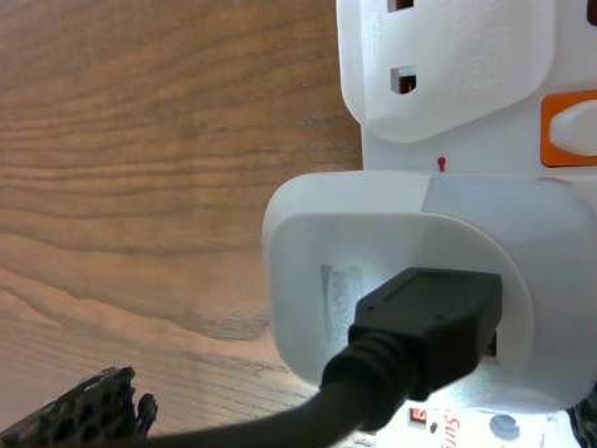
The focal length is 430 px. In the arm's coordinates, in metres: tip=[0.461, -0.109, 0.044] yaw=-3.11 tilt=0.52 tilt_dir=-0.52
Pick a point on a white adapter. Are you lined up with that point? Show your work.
White adapter: at (506, 90)
Spot straight below the gripper: (329, 393)
Offset right in the picture ~ 0.030 m
Offset up in the picture ~ 0.065 m
Picture right, in the arm's axes = (cos(yaw), sin(yaw)) = (cos(-3.11), sin(-3.11)) = (-1.000, -0.032)
Picture up, in the arm's axes = (-sin(yaw), cos(yaw)) = (0.032, -1.000)
Move = offset right * picture right + offset up * picture up = 0.030 * (-1.000, -0.032) + 0.065 * (0.032, -1.000) = (-0.028, -0.066) m
New position = tip + move = (0.461, -0.109) + (-0.028, -0.066) = (0.433, -0.175) m
Length of the move = sqrt((-0.028)**2 + (-0.066)**2) = 0.072 m
Lined up (within 0.02 m)? 0.072 >= 0.02, so no
